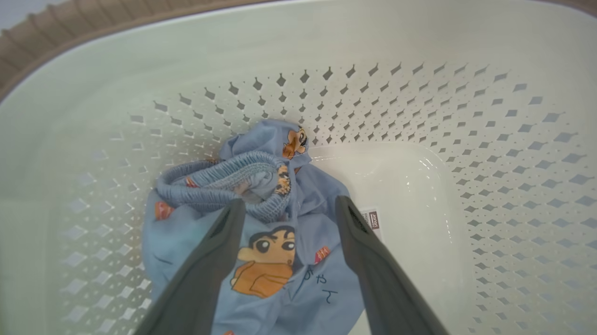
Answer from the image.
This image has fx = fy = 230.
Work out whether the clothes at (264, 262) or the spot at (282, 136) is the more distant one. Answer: the spot at (282, 136)
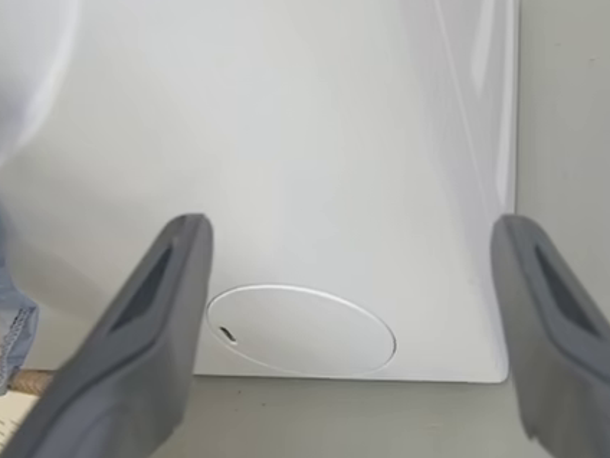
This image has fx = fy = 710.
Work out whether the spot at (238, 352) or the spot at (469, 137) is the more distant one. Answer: the spot at (238, 352)
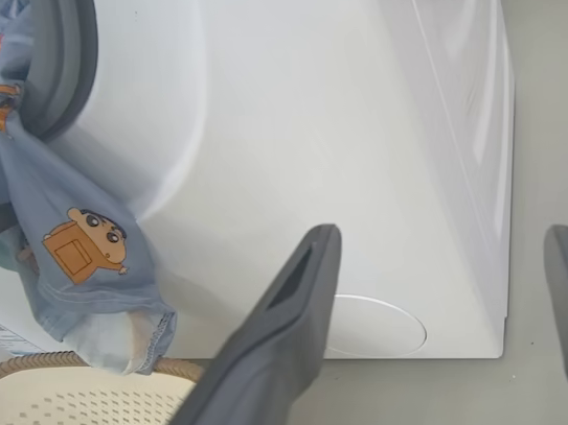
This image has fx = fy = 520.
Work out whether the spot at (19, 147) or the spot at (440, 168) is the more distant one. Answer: the spot at (19, 147)
